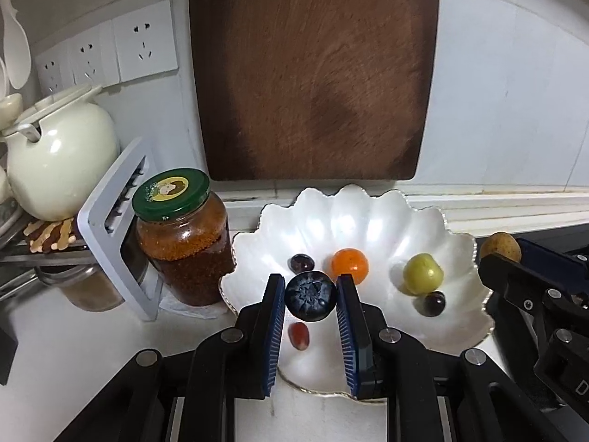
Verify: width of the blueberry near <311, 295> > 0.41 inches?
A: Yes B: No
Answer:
A
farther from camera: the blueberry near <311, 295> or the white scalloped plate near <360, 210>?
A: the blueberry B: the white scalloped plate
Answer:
B
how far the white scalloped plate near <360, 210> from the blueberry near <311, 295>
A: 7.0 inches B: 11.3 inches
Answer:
B
